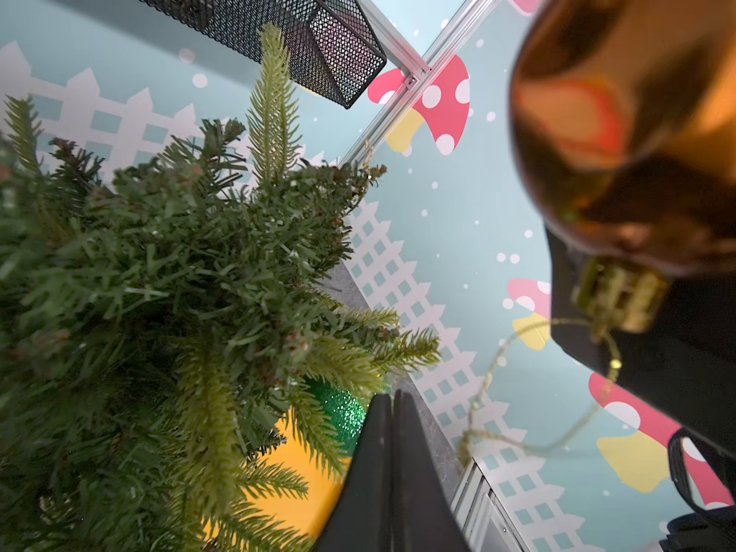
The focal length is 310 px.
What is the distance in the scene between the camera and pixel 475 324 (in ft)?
2.202

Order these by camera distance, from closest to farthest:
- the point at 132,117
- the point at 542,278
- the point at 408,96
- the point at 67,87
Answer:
the point at 67,87
the point at 132,117
the point at 542,278
the point at 408,96

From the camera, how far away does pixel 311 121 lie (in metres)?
0.611

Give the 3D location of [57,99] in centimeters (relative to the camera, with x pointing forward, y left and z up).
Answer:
(38.0, 36.3, 19.4)

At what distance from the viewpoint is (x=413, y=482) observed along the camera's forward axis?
0.061 metres

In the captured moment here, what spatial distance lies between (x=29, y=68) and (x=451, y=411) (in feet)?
2.747

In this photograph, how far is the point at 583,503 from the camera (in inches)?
23.95

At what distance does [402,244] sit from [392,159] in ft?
0.640

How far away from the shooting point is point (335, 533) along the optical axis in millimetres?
53

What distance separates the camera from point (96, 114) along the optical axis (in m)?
0.410

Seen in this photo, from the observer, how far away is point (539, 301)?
594 millimetres

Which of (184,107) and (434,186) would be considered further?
(434,186)

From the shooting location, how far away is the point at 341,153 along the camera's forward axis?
0.721 meters

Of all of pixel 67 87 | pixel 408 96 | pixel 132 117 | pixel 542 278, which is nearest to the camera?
pixel 67 87

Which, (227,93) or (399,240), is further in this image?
(399,240)

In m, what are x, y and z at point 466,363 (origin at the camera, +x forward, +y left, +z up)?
(0.690, -0.225, -0.185)

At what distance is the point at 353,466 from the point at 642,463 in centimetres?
75.8

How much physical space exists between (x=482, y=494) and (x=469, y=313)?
357 mm

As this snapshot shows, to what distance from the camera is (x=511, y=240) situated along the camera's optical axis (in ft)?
2.014

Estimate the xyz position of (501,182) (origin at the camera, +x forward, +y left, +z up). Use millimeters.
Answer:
(614, -274, 179)

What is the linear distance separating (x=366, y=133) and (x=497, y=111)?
286mm

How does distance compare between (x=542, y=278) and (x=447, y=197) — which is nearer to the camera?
(x=542, y=278)

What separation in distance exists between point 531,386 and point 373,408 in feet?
2.171
